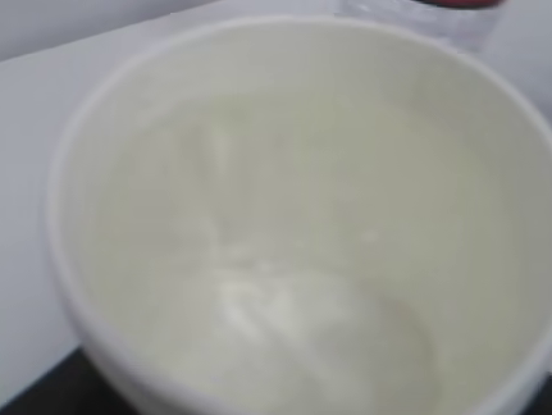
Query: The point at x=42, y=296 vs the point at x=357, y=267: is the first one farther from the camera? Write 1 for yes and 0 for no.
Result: 1
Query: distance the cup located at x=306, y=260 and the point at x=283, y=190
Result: 2.1 cm
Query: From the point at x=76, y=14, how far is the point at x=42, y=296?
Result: 21.1 cm
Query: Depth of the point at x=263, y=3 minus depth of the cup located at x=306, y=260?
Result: 30.8 cm
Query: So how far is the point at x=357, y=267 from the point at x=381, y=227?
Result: 1.3 cm
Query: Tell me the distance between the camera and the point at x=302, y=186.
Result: 12.7 cm
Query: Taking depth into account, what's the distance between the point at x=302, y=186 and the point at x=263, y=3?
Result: 35.1 cm
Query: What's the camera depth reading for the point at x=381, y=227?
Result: 12.9 cm
